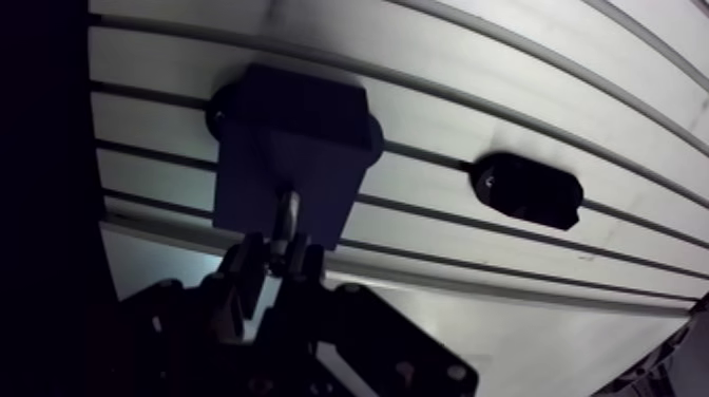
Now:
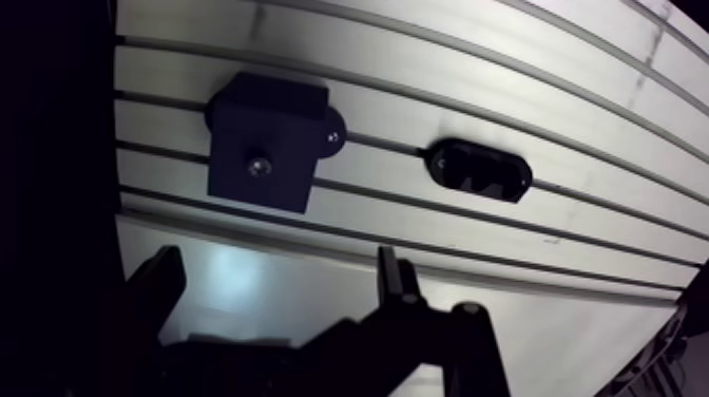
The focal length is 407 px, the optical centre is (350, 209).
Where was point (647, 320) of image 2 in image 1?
[658, 329]
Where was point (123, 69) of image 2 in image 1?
[100, 55]
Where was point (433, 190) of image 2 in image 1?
[474, 208]
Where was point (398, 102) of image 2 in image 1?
[447, 110]
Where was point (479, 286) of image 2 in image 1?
[507, 302]
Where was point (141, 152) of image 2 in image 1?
[128, 154]
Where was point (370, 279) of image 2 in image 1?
[392, 295]
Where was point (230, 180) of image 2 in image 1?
[241, 210]
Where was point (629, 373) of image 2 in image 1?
[633, 374]
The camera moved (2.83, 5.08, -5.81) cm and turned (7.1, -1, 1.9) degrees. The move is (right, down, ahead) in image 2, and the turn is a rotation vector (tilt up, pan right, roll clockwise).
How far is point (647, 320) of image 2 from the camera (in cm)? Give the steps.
In image 1: (658, 329)
Lens distortion: too large to triangulate
Estimated depth ~ 49.0 cm
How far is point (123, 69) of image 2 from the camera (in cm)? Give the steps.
In image 1: (100, 55)
Lens distortion: too large to triangulate
Estimated depth ~ 29.2 cm
